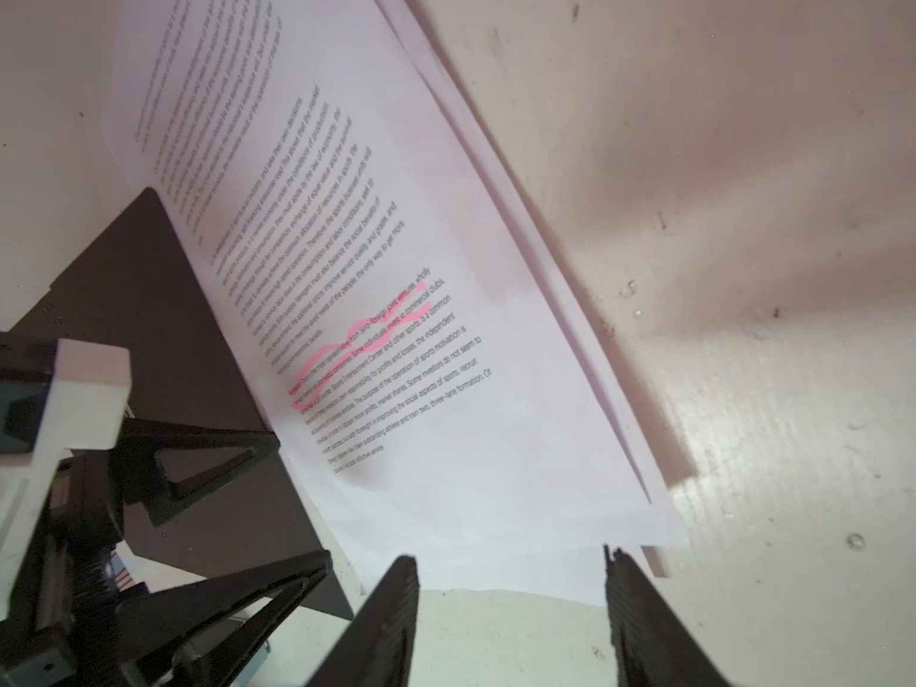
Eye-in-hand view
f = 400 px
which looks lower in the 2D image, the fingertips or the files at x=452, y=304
The fingertips.
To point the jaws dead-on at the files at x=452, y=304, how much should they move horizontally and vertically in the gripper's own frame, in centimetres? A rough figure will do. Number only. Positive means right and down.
[-2, -3]
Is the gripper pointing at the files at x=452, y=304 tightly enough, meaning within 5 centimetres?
Yes.
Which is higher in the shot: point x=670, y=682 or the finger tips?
The finger tips.
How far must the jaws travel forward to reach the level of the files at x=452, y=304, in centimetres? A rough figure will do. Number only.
9
